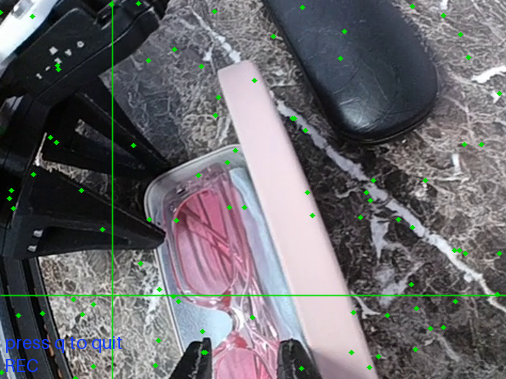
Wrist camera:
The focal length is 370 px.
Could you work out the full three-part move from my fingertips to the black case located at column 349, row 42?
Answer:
0.050 meters to the right, 0.072 meters up, 0.112 meters forward
